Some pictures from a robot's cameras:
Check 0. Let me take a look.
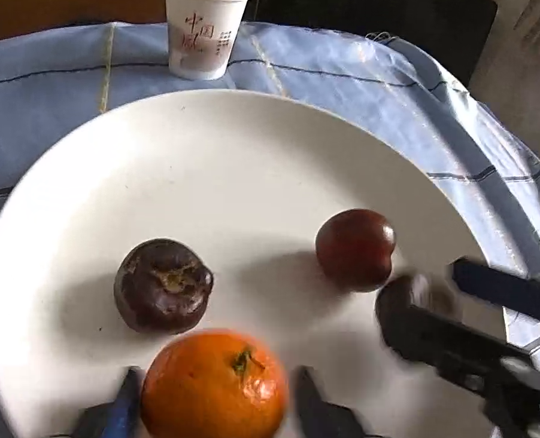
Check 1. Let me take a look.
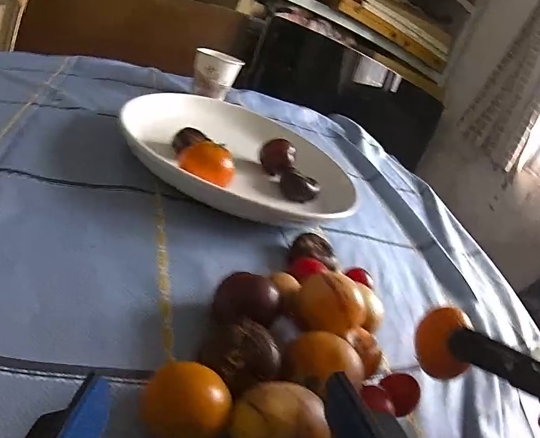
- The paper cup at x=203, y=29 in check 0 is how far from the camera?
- 272mm.
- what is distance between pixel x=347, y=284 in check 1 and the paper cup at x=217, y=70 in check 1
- 427mm.
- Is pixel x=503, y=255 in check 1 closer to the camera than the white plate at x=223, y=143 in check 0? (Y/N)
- N.
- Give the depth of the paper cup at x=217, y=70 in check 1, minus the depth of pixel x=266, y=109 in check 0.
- 282mm.
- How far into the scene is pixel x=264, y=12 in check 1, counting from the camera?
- 1378mm.
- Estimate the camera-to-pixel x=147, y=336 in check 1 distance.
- 179mm.
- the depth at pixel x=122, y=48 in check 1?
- 1156mm.
